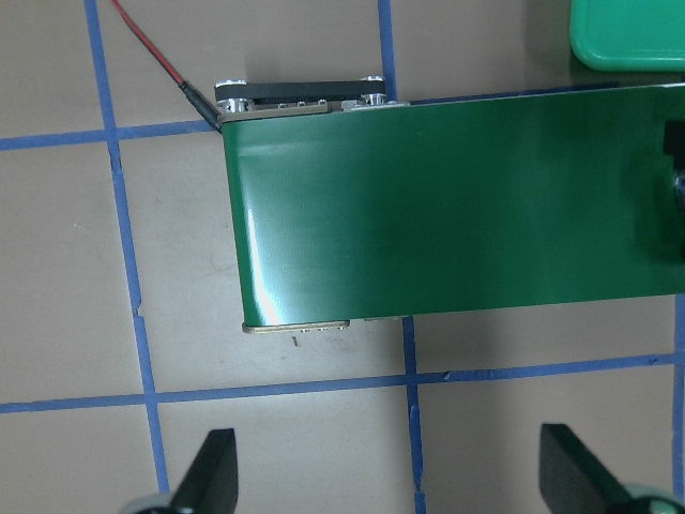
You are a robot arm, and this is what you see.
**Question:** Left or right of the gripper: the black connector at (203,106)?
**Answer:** left

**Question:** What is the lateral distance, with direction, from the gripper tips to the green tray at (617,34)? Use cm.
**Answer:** I'd say 20.4 cm to the right.

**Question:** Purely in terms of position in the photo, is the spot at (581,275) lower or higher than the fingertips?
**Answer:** The spot at (581,275) is higher in the photo.

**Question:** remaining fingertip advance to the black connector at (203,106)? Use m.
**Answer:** That'd be 0.269 m.

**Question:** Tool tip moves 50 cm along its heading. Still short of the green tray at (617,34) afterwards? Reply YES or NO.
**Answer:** NO

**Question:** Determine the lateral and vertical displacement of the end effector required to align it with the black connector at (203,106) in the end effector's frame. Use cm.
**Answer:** It's 13.2 cm to the left and 15.4 cm up.

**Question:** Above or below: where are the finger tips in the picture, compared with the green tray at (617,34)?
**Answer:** In the picture, the finger tips are below the green tray at (617,34).

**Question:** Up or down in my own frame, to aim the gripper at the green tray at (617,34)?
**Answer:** To aim directly at the green tray at (617,34), the end effector must shift, in its own frame, up.

